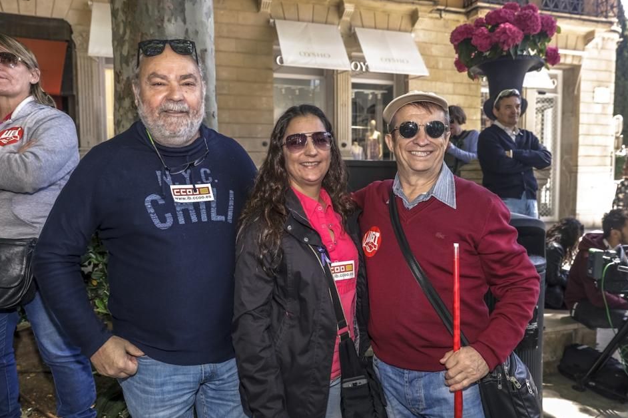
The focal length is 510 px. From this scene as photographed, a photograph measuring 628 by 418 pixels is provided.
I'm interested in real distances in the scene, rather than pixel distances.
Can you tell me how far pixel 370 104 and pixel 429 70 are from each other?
165 cm

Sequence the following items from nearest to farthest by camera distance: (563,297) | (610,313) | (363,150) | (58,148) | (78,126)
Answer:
(58,148) → (610,313) → (563,297) → (78,126) → (363,150)

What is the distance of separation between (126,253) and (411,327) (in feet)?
3.46

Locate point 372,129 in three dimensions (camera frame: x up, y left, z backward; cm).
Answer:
(197, -145, -1251)

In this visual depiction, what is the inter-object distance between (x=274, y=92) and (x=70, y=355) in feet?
32.5

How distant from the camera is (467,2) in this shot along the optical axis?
1281cm

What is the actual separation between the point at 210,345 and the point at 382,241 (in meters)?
0.74

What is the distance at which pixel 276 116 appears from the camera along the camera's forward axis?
1178 centimetres

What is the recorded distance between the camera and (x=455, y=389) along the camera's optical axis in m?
1.75

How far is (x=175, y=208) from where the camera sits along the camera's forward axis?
1.78 metres

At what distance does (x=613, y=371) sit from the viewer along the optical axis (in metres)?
4.41

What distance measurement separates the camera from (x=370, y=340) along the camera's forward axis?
6.83 ft

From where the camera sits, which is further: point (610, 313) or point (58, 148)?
point (610, 313)

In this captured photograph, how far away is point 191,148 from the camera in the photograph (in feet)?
6.18

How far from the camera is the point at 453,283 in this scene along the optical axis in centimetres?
177

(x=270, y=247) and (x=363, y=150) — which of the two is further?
(x=363, y=150)

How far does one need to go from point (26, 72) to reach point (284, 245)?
1666mm

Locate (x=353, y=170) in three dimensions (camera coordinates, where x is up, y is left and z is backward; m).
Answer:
(0.26, -0.26, -3.39)

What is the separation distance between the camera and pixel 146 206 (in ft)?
5.71

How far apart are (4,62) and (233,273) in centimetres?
160

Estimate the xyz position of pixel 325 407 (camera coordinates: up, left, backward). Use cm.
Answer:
(-73, -4, -184)

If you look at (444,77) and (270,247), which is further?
(444,77)

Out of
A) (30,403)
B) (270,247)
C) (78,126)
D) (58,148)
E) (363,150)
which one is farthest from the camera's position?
(363,150)
